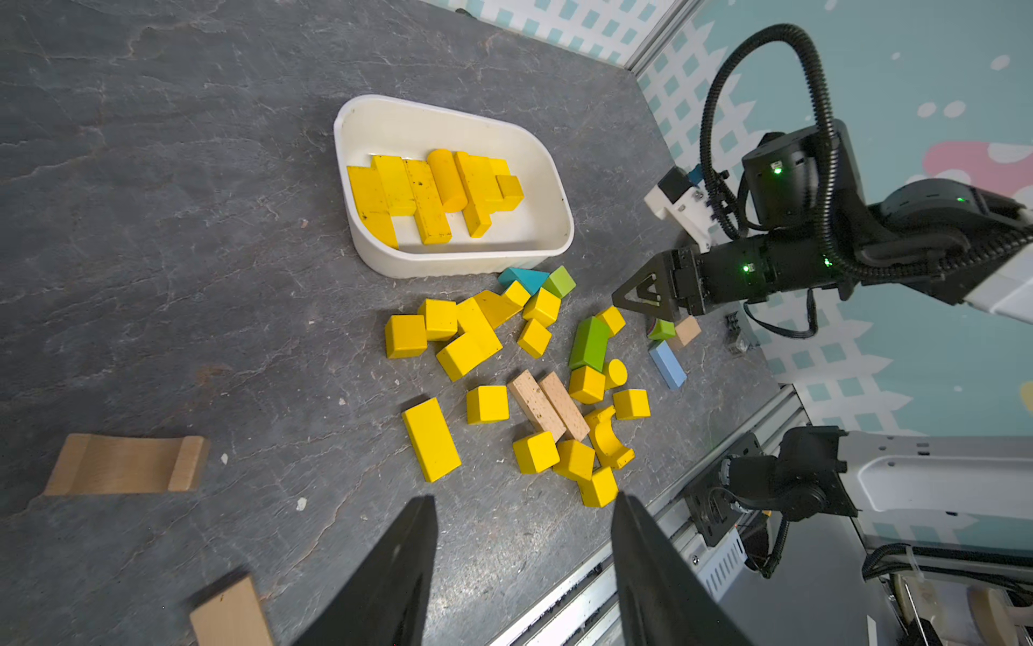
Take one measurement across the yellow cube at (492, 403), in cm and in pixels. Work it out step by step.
Physical size ~ 3.8 cm
Edge pixels: (467, 406), (507, 402)
Size in pixels = sqrt((507 - 467)**2 + (406 - 402)**2) = 40 px
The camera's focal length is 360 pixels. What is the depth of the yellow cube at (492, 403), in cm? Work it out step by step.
Depth = focal length * physical size / size in pixels = 360 * 3.8 / 40 = 34.2 cm
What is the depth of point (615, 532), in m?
0.09
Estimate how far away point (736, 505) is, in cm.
48.0
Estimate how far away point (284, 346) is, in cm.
29.0
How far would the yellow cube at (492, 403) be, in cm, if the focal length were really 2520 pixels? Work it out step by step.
Depth = focal length * physical size / size in pixels = 2520 * 3.8 / 40 = 239.4 cm
